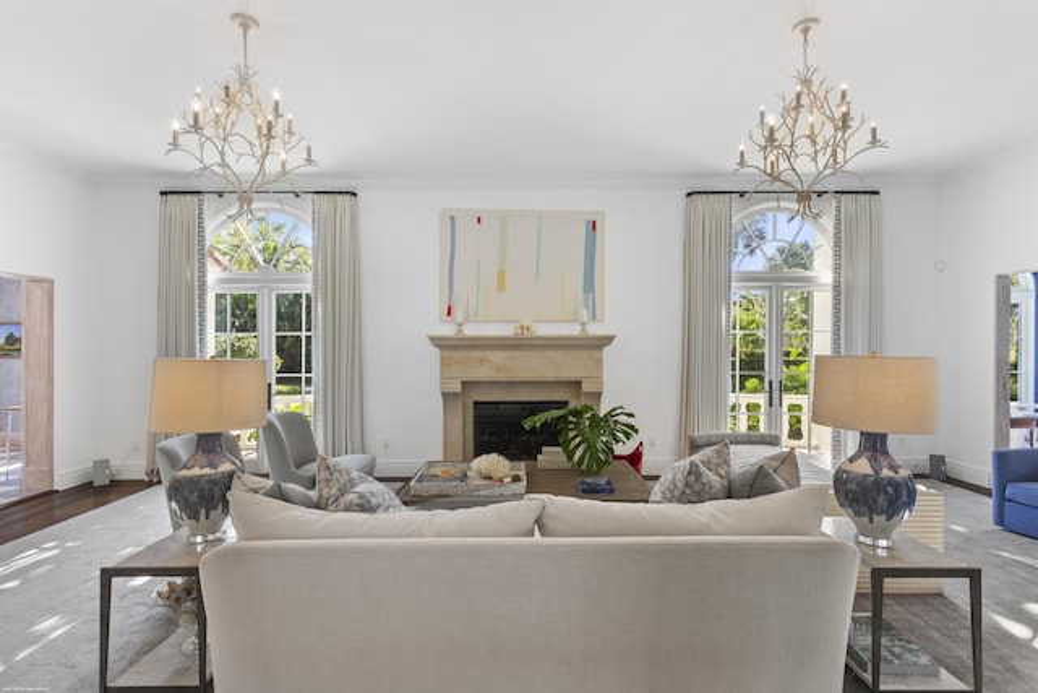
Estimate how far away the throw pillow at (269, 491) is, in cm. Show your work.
Endpoints: (232, 480), (317, 499)
Actual span ≈ 32.1 cm
Span in the image = √((317 - 232)² + (499 - 480)²) = 87 px
Focal length ≈ 570 px
Distance from the camera = focal length · actual span / span in the image = 570 · 32.1 / 87 = 210.3 cm
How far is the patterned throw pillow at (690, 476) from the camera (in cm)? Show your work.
Endpoints: (652, 488), (729, 487)
Actual span ≈ 31.7 cm
Span in the image = √((729 - 652)² + (488 - 487)²) = 77 px
Distance from the camera = focal length · actual span / span in the image = 570 · 31.7 / 77 = 234.7 cm
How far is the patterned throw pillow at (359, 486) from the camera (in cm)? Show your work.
Endpoints: (317, 500), (404, 504)
Actual span ≈ 33.0 cm
Span in the image = √((404 - 317)² + (504 - 500)²) = 87 px
Distance from the camera = focal length · actual span / span in the image = 570 · 33.0 / 87 = 216.2 cm
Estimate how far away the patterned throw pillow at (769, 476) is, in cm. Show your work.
Endpoints: (729, 483), (799, 468)
Actual span ≈ 29.3 cm
Span in the image = √((799 - 729)² + (483 - 468)²) = 72 px
Distance from the camera = focal length · actual span / span in the image = 570 · 29.3 / 72 = 232.0 cm
